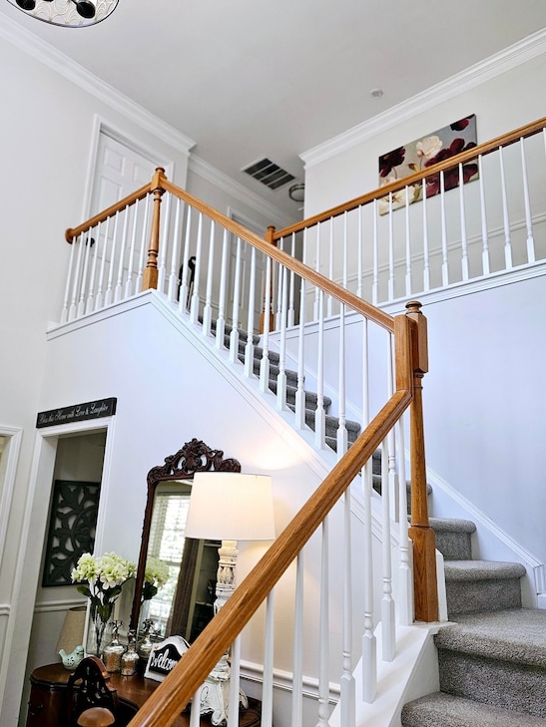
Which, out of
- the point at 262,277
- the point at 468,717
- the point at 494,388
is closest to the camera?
the point at 468,717

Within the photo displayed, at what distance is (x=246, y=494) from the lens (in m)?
2.52

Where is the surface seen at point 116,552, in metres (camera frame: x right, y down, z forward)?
(-0.99, 1.19, 3.62)

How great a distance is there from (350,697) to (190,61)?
5.10 m

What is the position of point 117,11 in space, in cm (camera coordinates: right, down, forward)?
(-125, -283, 464)

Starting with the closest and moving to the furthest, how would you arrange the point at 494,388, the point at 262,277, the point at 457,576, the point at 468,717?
the point at 468,717
the point at 457,576
the point at 494,388
the point at 262,277

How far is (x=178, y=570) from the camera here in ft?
10.3

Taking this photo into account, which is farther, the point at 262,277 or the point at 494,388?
the point at 262,277

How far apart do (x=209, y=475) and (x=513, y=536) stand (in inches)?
65.7

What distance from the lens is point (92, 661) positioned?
7.80 ft

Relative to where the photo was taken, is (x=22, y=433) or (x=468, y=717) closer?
(x=468, y=717)

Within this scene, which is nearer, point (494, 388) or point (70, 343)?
point (494, 388)

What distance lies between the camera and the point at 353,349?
4.06 meters

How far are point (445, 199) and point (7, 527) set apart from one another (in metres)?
4.43

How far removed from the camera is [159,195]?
4160 millimetres

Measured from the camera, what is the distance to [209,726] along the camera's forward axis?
2.25 meters

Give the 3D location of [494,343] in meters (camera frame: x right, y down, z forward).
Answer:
(1.29, -0.12, 3.39)

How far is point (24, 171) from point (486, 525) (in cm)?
434

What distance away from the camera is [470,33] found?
4707 mm

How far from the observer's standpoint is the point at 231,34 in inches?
188

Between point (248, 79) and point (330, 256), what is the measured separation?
7.05 ft

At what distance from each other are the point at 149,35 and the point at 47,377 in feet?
9.77

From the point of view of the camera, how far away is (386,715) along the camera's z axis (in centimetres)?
167
